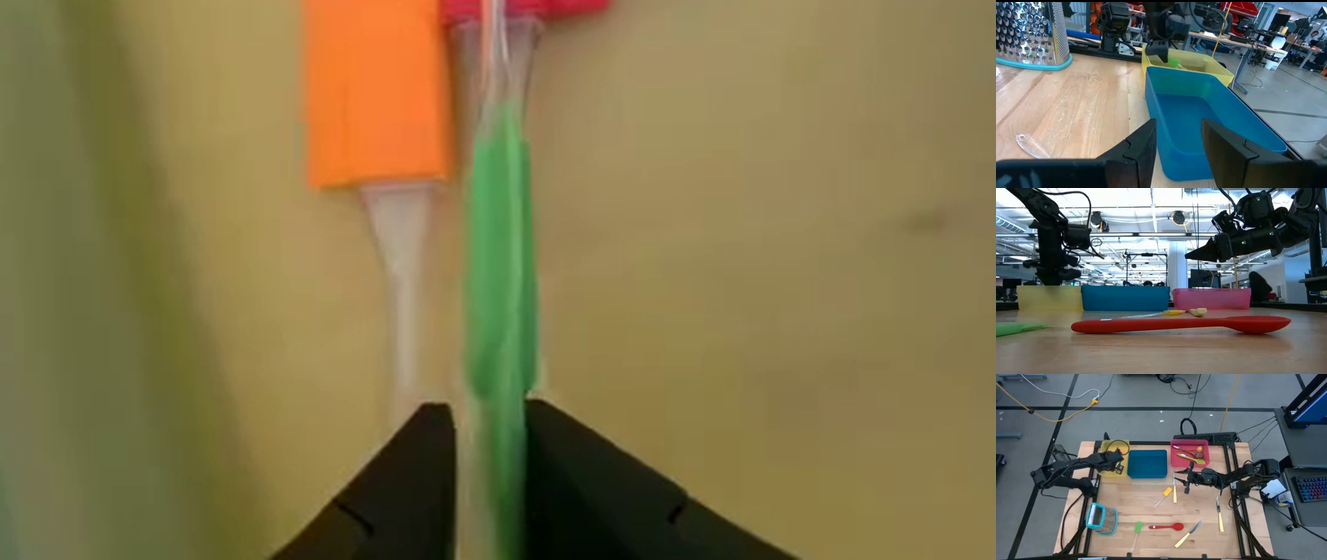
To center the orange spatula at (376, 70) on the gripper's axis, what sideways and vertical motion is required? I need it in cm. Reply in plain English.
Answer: 1.6 cm to the left and 4.4 cm up.
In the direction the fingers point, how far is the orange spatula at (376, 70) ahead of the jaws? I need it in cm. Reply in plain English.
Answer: Approx. 6.2 cm.
